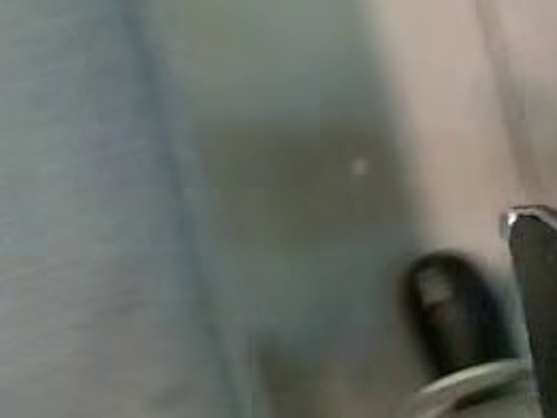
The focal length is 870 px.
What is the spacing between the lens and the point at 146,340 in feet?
0.873

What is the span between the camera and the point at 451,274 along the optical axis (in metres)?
0.622

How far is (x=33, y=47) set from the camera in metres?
0.263

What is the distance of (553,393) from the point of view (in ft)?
0.348

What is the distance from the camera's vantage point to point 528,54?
2.082ft

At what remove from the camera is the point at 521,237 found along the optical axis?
11.6 centimetres
